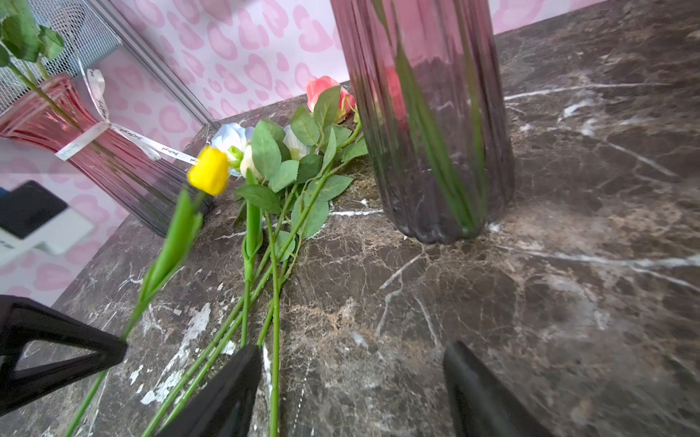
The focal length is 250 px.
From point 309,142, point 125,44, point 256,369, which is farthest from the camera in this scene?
point 125,44

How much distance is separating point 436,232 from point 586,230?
0.316ft

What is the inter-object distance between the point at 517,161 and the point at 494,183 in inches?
3.12

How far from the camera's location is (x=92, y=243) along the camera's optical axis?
1.891 ft

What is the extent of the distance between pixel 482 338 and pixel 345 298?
0.353ft

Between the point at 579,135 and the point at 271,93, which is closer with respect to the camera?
the point at 579,135

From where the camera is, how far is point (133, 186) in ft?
1.115

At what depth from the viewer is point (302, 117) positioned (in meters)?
0.317

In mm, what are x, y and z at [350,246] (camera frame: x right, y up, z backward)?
(3, -26, -246)

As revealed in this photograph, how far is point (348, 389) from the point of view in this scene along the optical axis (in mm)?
176

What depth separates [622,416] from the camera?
0.387 feet

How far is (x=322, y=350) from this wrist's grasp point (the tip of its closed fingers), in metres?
0.118

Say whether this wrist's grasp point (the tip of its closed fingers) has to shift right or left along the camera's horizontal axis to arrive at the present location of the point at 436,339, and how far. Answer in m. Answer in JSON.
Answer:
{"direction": "right", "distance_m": 0.061}

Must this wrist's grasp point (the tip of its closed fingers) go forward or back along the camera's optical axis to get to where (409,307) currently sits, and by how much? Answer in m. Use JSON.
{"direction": "forward", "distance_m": 0.093}

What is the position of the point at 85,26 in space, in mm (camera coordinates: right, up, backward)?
(-512, 351, -477)

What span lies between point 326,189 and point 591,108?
257 millimetres

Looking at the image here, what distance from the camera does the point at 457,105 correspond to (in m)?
0.129

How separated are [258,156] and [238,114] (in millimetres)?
409

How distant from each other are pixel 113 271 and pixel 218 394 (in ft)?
1.815

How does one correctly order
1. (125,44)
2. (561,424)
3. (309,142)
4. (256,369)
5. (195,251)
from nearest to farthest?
(256,369) → (561,424) → (309,142) → (195,251) → (125,44)

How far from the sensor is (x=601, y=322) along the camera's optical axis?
0.139 m

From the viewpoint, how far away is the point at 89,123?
11.91 inches

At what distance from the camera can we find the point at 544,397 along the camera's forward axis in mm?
132

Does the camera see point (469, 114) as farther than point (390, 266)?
No

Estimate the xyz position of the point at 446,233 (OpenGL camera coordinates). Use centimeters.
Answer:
(7.5, -1.1, -18.6)

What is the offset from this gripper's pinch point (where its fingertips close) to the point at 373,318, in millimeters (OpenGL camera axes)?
(20, -24, -101)

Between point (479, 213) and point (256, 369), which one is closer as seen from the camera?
point (256, 369)
